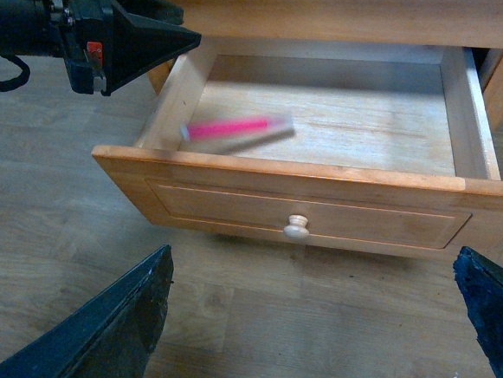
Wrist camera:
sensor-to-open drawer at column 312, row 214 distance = 31.9 cm
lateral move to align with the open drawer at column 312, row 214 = 2.4 cm right
